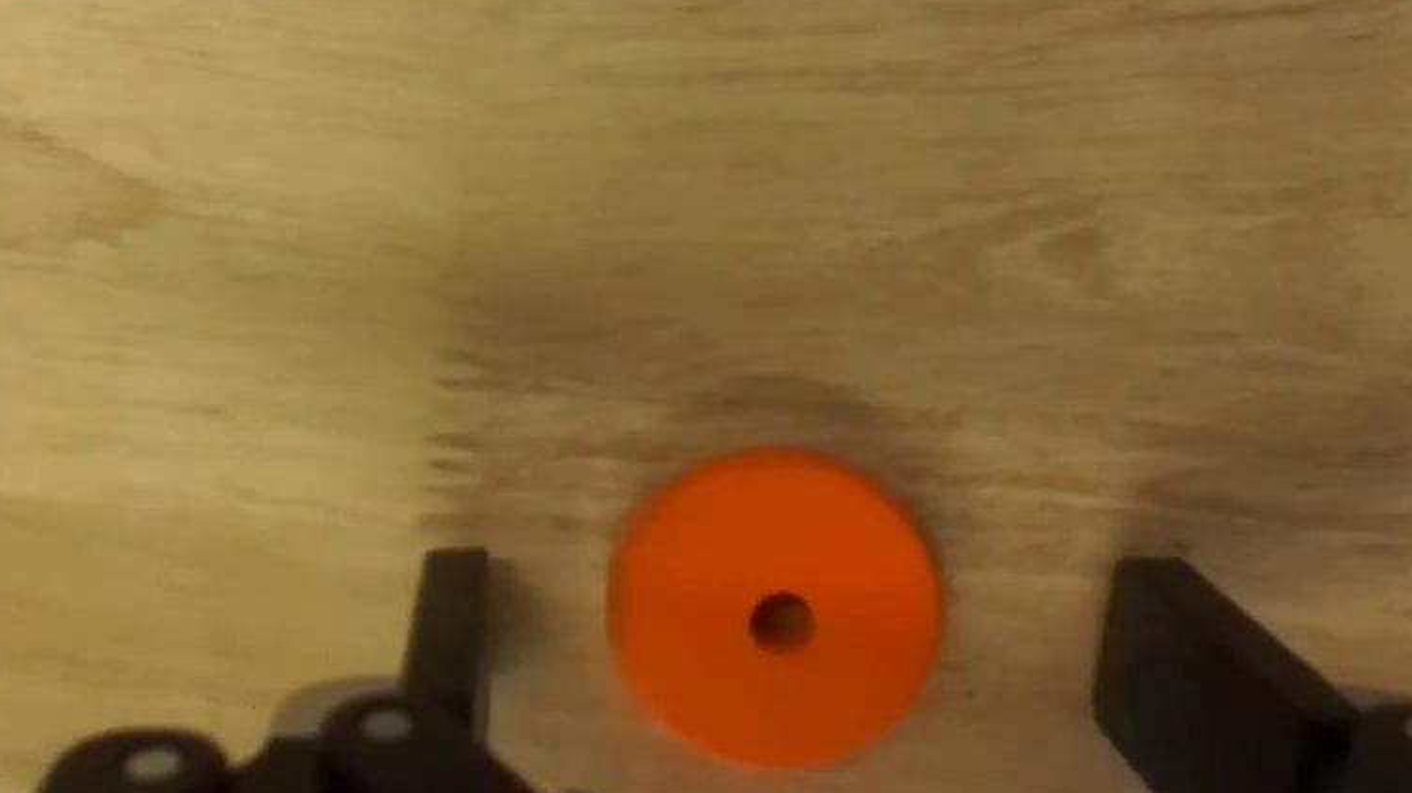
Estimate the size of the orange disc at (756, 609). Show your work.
True size ≈ 3.7 cm
Edges: (608, 609), (940, 609)
Apparent size = 940 - 608 = 332 px
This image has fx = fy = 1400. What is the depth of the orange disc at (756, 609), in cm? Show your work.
Distance = focal length × true size / apparent size = 1400 × 3.7 / 332 = 15.6 cm
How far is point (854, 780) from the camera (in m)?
0.169
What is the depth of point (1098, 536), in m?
0.161
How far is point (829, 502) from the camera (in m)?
0.155
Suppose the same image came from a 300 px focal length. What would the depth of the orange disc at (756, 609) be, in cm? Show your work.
Distance = focal length × true size / apparent size = 300 × 3.7 / 332 = 3.3 cm
